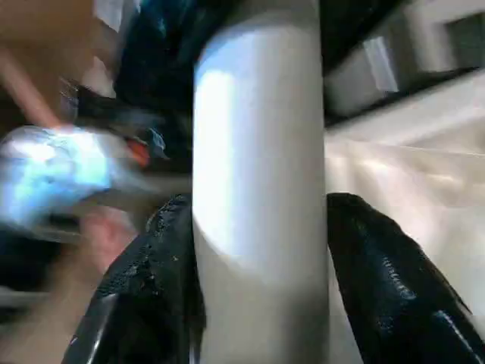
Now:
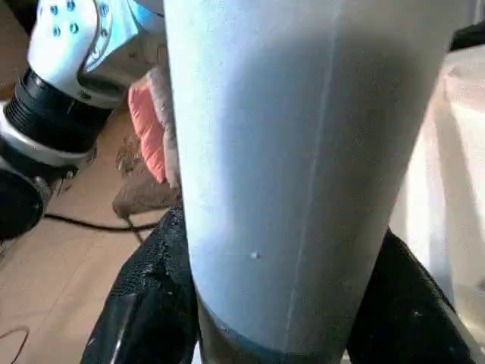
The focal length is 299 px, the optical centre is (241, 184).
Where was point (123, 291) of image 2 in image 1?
on the gripper
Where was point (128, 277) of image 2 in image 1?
on the gripper
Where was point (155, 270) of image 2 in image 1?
on the gripper
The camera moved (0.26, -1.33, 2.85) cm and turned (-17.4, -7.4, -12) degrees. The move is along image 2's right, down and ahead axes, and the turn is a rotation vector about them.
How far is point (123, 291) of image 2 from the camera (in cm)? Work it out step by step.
Same point in image 1: it moves with the camera, so can't triangulate
Depth ≈ 6.2 cm
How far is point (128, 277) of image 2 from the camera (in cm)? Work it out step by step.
Same point in image 1: it moves with the camera, so can't triangulate
Depth ≈ 6.6 cm
